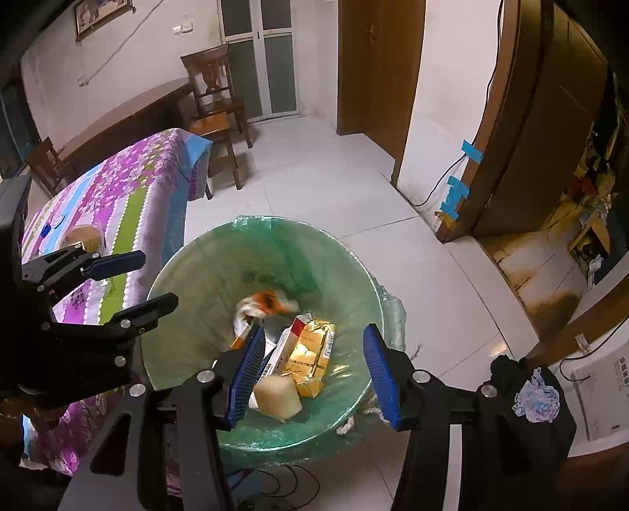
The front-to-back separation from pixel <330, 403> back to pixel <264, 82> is 160.2 centimetres.
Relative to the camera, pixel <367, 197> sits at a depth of 137.7 centimetres.
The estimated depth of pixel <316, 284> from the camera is 32.6 centimetres.
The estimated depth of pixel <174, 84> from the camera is 109.8 centimetres.
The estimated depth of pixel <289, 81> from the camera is 186.6 centimetres.
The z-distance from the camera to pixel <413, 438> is 4.7 centimetres.
